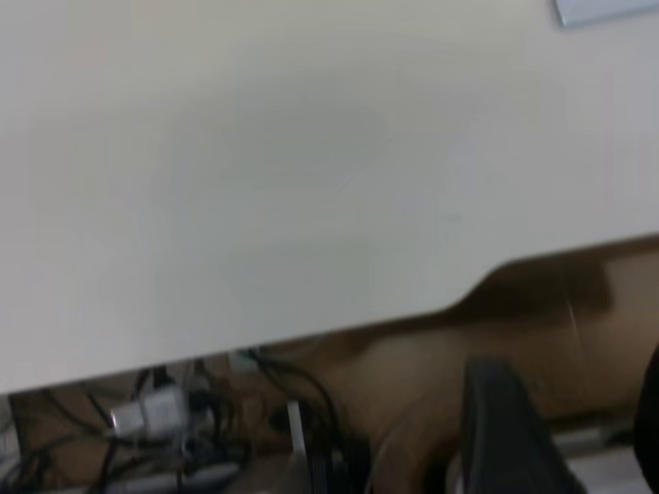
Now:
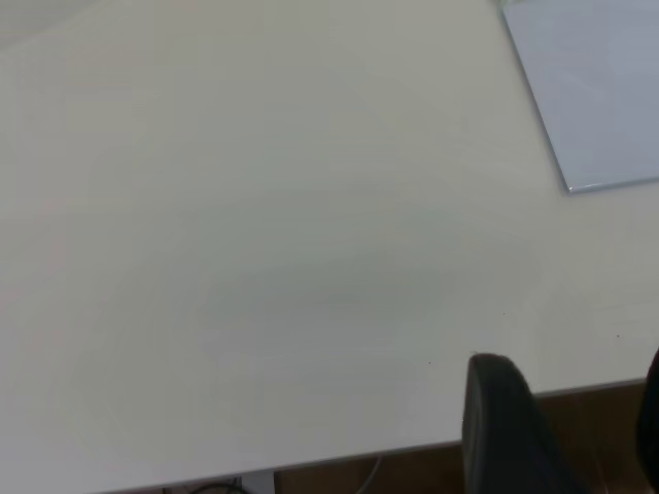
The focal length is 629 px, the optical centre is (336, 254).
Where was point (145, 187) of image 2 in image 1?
[72, 38]
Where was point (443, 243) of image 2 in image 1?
[420, 97]
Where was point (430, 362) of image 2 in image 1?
[407, 232]
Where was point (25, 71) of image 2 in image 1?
out of view
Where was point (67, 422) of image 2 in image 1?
[25, 310]
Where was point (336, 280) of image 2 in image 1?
[302, 145]
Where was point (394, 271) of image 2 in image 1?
[367, 132]
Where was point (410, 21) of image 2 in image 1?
out of view
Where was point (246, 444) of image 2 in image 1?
[218, 324]
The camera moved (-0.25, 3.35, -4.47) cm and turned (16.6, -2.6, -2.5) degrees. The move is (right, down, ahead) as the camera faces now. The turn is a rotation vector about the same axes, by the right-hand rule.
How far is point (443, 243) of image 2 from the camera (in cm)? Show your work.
Same point in image 1: (420, 97)
Lens distortion: small
With the camera's turn undone = (420, 97) rotated by (-16.6, 2.6, 2.5) degrees = (449, 286)
Parallax in y = 286 - 243 = 43 px
Pixels from centre = 286 - 254 = 32 px
Depth = (focal length · move down - pixels from centre · move ahead) / parallax = (629 · 3.35 - 32 · (-4.47)) / 43 = (2107.15 - (-143.04)) / 43 = 2250.19 / 43 = 52.3 cm
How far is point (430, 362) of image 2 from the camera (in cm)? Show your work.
Same point in image 1: (407, 232)
Lens distortion: small
With the camera's turn undone = (407, 232) rotated by (-16.6, 2.6, 2.5) degrees = (436, 422)
Parallax in y = 422 - 362 = 60 px
Pixels from centre = 422 - 254 = 168 px
Depth = (focal length · move down - pixels from centre · move ahead) / parallax = (629 · 3.35 - 168 · (-4.47)) / 60 = (2107.15 - (-750.96)) / 60 = 2858.11 / 60 = 47.6 cm
